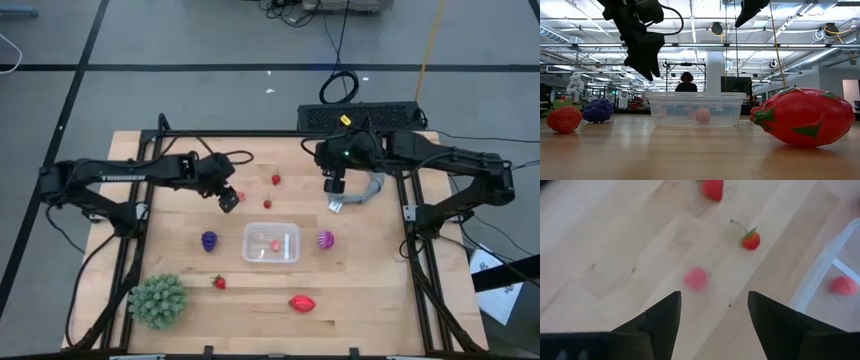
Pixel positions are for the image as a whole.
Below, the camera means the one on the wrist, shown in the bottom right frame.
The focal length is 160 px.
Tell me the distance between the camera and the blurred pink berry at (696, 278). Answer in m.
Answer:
0.204 m
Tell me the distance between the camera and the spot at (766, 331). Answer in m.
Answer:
0.083 m
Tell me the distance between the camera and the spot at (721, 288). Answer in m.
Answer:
0.225 m
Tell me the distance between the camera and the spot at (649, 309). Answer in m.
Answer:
0.077 m
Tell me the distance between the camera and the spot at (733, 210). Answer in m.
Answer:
0.247 m
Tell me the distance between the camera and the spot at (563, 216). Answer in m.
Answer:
0.217 m
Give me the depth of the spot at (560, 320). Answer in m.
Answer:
0.197 m
